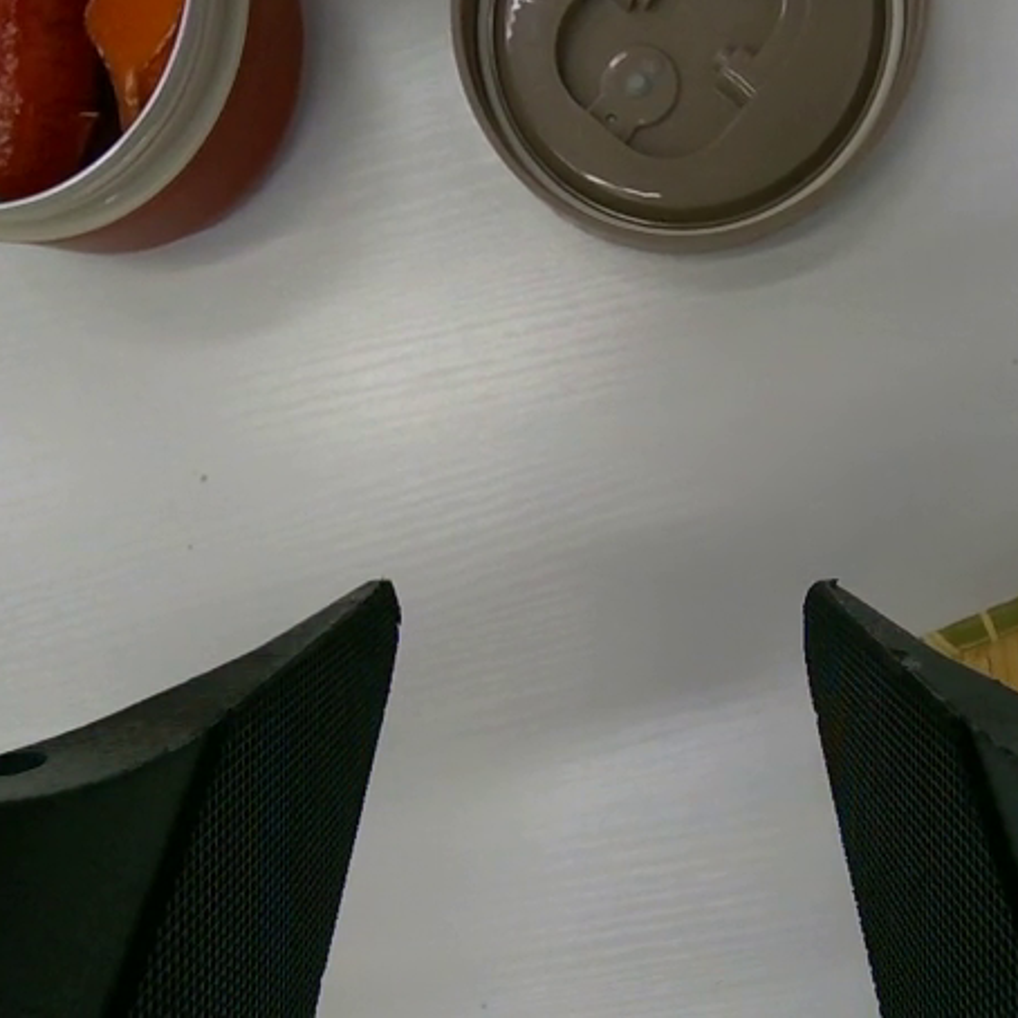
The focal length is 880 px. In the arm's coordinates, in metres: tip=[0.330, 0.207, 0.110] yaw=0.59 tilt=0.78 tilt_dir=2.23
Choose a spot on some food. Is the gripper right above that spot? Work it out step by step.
Food: pixel (30, 108)
Where the gripper would land: (619, 528)
Gap right in the picture: about -0.145 m
Gap up in the picture: about 0.105 m
Picture right, in the arm's axes = (cos(yaw), sin(yaw)) = (cos(0.59), sin(0.59)) = (0.831, 0.556)
Picture up, in the arm's axes = (-sin(yaw), cos(yaw)) = (-0.556, 0.831)
Move = gap right * picture right + gap up * picture up = -0.145 * (0.831, 0.556) + 0.105 * (-0.556, 0.831) = (-0.179, 0.007) m
Target = tip + move = (0.330, 0.207) + (-0.179, 0.007) = (0.151, 0.214) m
Length of the move = sqrt((-0.179)^2 + 0.007^2) = 0.179 m
Lined up (within 0.02 m)? 0.179 >= 0.02, so no
